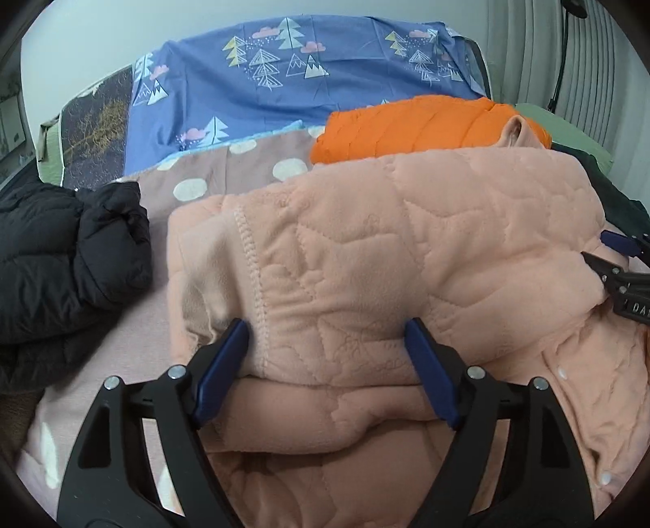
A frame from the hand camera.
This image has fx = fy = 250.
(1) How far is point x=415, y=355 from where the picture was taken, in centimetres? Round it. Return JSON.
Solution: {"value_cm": 9}
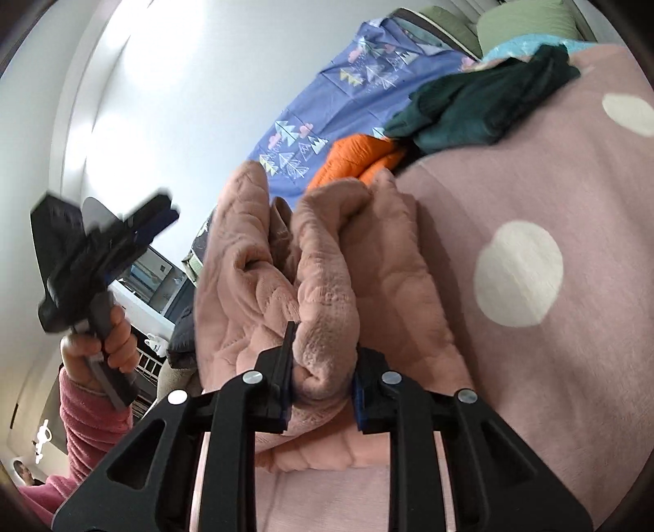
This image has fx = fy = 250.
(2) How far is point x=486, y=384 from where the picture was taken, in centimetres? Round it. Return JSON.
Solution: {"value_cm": 11}
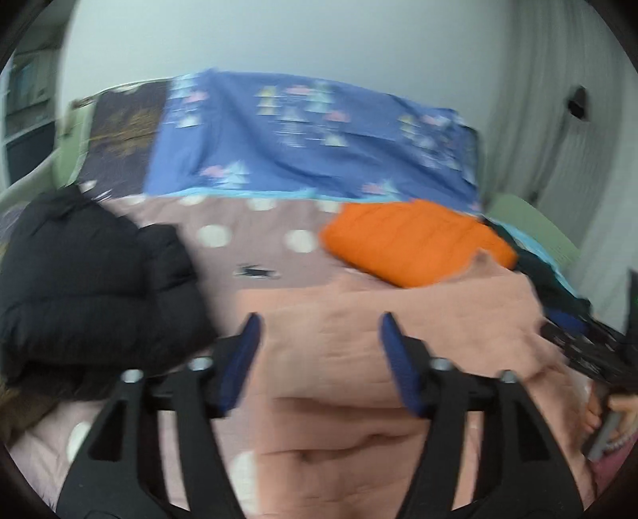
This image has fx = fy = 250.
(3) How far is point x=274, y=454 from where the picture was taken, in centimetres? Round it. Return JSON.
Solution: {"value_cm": 14}
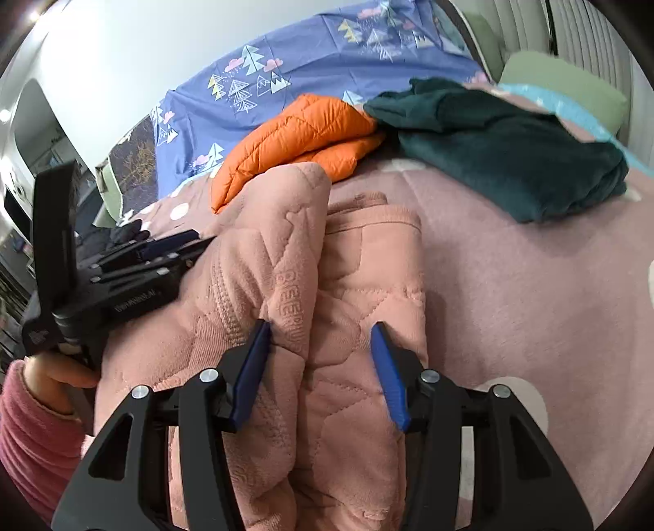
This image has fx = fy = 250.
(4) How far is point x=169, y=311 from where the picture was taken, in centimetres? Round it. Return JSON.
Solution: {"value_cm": 12}
